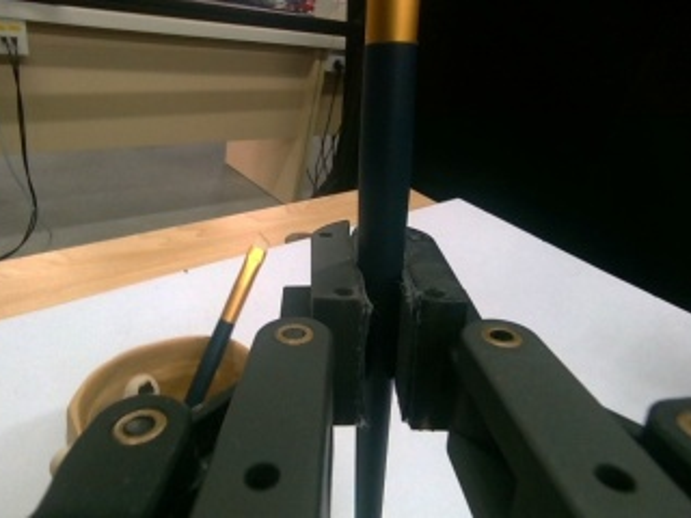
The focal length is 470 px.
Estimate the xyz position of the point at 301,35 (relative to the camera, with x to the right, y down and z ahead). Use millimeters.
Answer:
(-151, -765, 1595)

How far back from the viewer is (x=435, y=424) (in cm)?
8.3

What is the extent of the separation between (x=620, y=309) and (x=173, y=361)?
426mm

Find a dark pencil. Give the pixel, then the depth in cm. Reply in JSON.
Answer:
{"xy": [385, 216], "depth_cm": 8.1}

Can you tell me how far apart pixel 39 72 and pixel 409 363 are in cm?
150.5

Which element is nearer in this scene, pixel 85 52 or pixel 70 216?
pixel 85 52

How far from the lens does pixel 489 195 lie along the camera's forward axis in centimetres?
125.0

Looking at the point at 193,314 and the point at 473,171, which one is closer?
the point at 193,314

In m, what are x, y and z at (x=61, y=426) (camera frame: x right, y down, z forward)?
(-0.146, 0.086, 0.233)

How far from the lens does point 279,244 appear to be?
0.472 m

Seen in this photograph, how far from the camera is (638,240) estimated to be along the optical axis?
0.998 meters

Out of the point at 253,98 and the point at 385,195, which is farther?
the point at 253,98

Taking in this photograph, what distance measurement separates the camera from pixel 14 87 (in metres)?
1.185

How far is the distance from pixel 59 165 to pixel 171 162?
1.596 ft

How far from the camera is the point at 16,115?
3.995ft

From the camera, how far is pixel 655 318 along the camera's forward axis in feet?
1.492

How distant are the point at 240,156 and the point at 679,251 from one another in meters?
1.843

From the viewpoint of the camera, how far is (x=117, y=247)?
0.412 m
